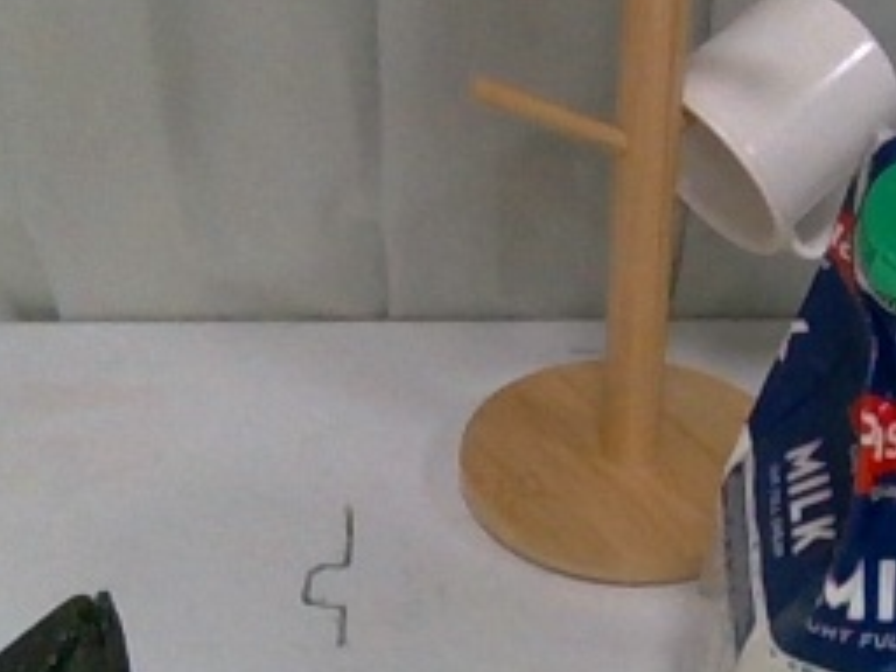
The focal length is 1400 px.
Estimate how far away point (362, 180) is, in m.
0.564
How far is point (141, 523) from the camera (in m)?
0.504
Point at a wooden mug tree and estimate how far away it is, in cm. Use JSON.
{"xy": [593, 460], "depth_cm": 51.6}
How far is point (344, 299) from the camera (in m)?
0.608
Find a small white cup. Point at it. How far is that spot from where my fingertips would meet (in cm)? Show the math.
Where the fingertips would meet: pixel (664, 610), depth ~ 10.2 cm
Small white cup: pixel (789, 92), depth ~ 45.0 cm
Ahead = object depth - fingertip depth = 45.0 - 10.2 = 34.8 cm
Right of the fingertips ~ 7.1 cm
Down from the fingertips ~ -9.3 cm
Total distance = sqrt(ahead**2 + right**2 + down**2) = sqrt(34.8**2 + 7.1**2 + (-9.3)**2) = 36.7 cm
